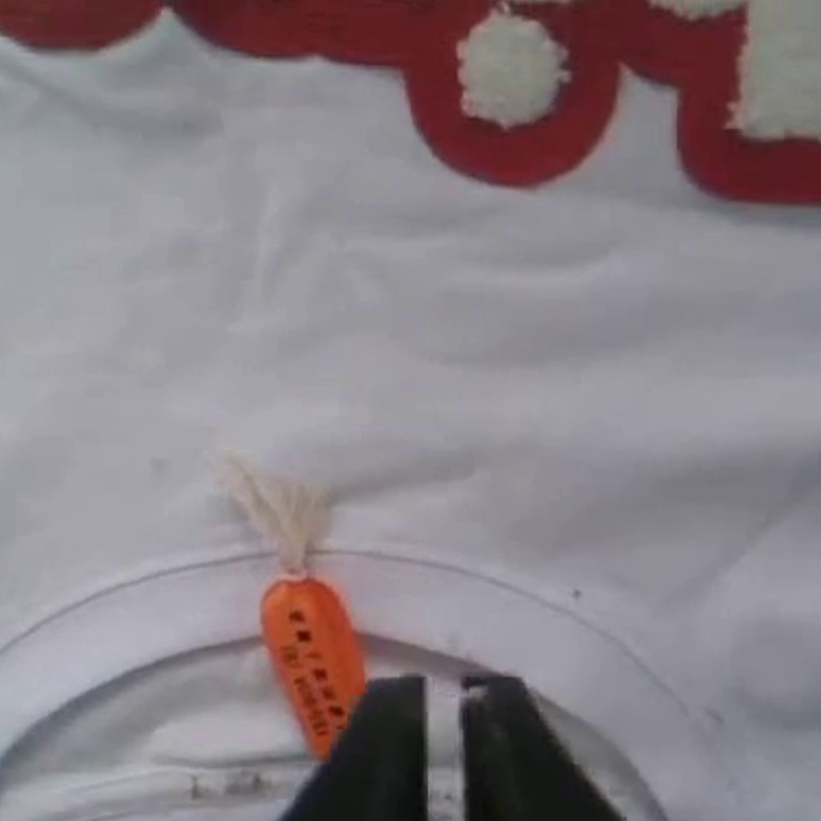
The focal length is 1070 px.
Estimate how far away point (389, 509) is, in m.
0.232
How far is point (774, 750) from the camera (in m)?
0.242
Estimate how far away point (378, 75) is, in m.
0.207
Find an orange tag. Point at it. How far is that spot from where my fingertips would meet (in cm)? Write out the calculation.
Where the fingertips would meet: pixel (445, 757), depth: about 12.0 cm
Orange tag: pixel (311, 638), depth: about 23.1 cm
Ahead = object depth - fingertip depth = 23.1 - 12.0 = 11.1 cm
Right of the fingertips: about -2.7 cm
Down from the fingertips: about 0.4 cm
Straight-line distance = sqrt(ahead^2 + right^2 + down^2) = sqrt(11.1^2 + (-2.7)^2 + 0.4^2) = 11.4 cm
